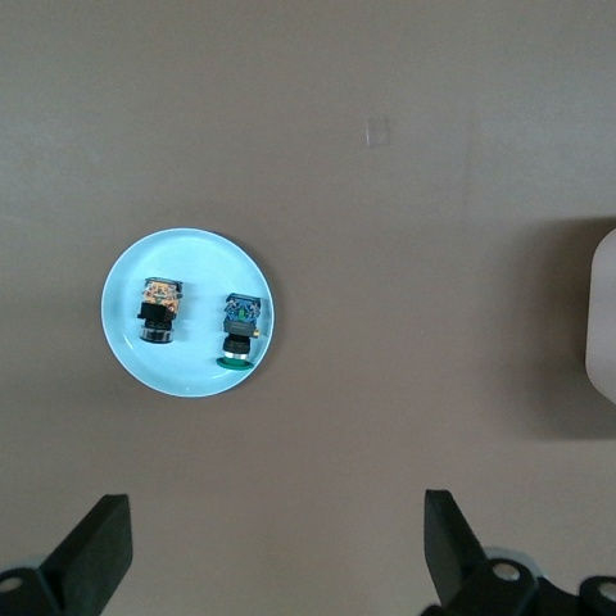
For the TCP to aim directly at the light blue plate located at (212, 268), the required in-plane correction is 9.8cm left and 7.7cm up.
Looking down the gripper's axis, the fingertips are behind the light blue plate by 38.2cm.
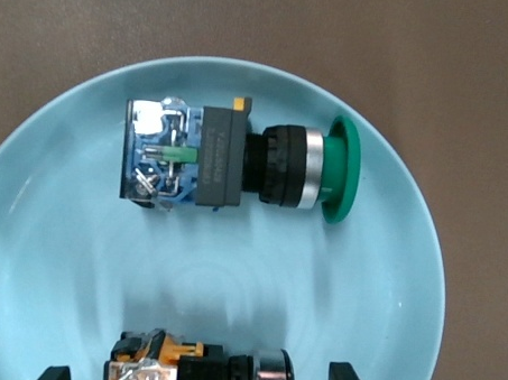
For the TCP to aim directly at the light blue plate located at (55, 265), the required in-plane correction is 5.8cm left and 4.0cm up.
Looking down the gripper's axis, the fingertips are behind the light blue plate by 0.9cm.
